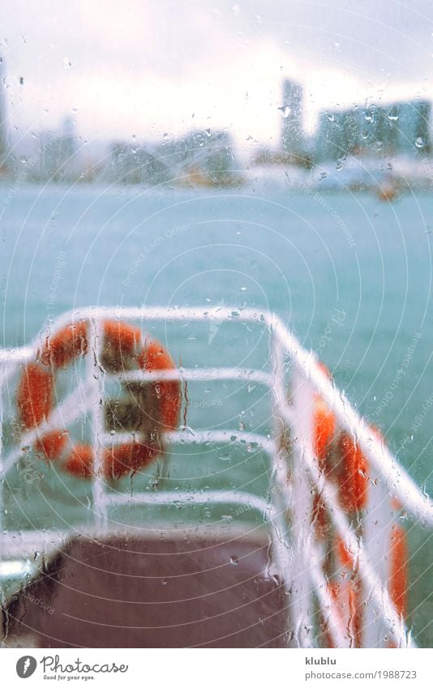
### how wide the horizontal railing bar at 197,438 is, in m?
around 0.043m

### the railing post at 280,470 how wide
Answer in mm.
around 56mm

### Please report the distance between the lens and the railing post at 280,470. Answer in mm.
around 3348mm

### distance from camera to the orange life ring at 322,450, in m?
around 3.349m

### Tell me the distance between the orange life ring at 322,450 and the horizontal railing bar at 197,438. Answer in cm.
around 48.0cm

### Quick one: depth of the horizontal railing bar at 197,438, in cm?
around 334.9cm

